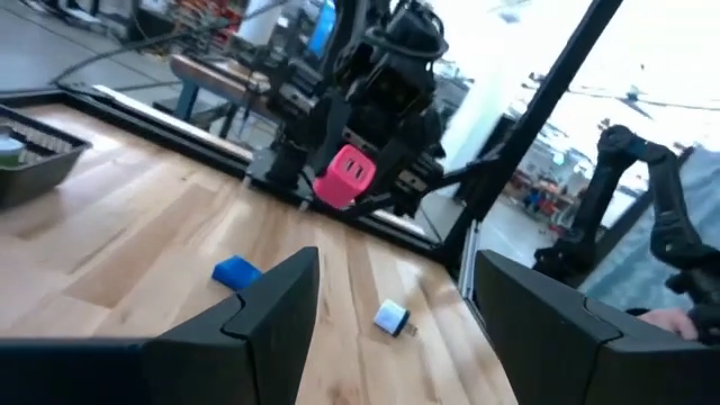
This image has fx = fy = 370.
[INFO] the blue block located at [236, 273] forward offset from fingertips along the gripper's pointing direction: 9.0 inches
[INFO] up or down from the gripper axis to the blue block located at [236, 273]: down
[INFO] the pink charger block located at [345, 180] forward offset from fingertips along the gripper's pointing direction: 6.7 inches
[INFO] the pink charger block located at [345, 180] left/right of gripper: left
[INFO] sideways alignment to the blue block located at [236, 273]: left 5.5 inches
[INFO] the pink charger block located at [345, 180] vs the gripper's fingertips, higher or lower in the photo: higher
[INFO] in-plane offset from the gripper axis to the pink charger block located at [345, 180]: left 0.9 inches; down 0.9 inches
